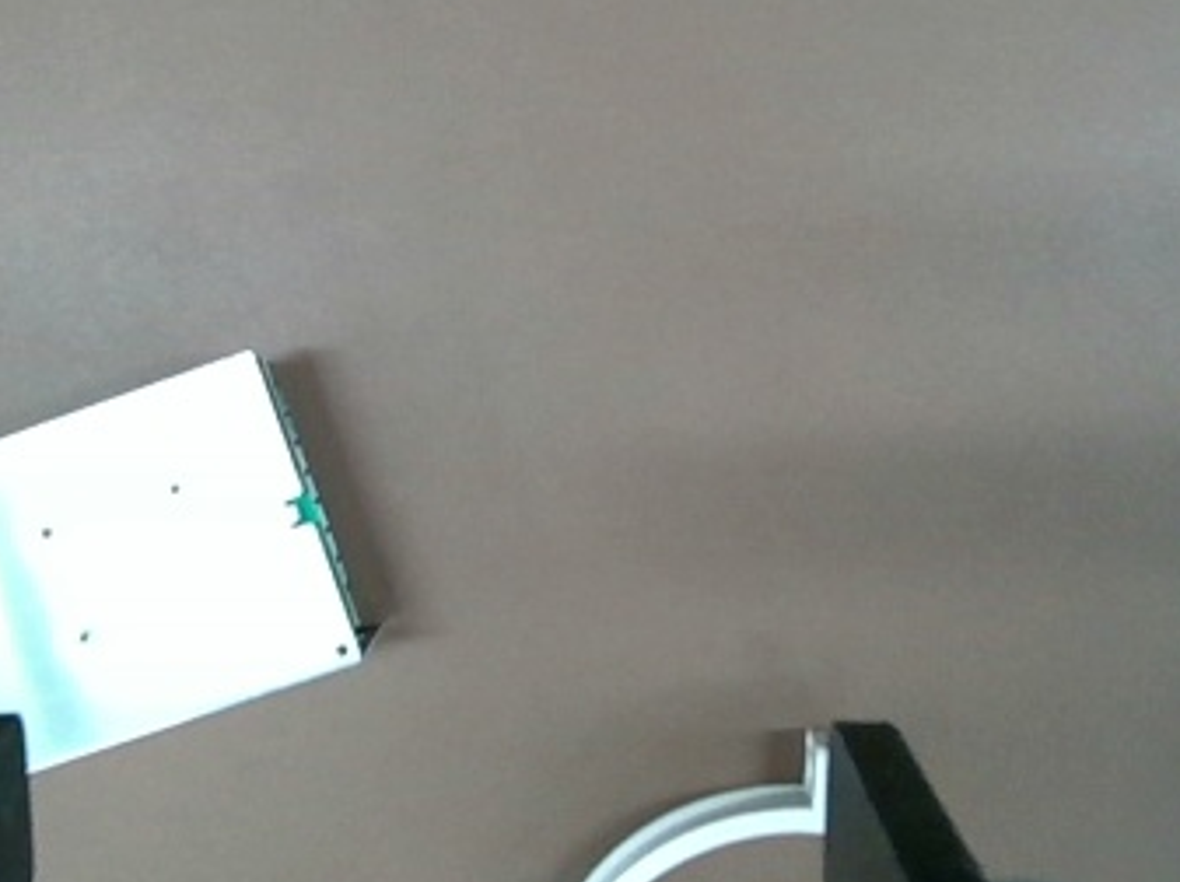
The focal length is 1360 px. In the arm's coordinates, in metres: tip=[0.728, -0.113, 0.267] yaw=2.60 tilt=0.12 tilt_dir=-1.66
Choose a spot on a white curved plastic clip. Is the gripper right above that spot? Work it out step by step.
White curved plastic clip: at (768, 810)
Where the gripper would land: (527, 489)
Error right in the image ≈ 0.072 m
Error up in the image ≈ -0.097 m
Image right, in the arm's axes = (cos(yaw), sin(yaw)) = (cos(2.60), sin(2.60)) = (-0.857, 0.516)
Image up, in the arm's axes = (-sin(yaw), cos(yaw)) = (-0.516, -0.857)
Move = error right × image right + error up × image up = 0.072 × (-0.857, 0.516) + (-0.097) × (-0.516, -0.857) = (-0.012, 0.120) m
Target = tip + move = (0.728, -0.113) + (-0.012, 0.120) = (0.716, 0.007) m
Length of the move = √((-0.012)² + 0.120²) = 0.121 m
Lined up (within 0.02 m)? 0.121 ≥ 0.02, so no
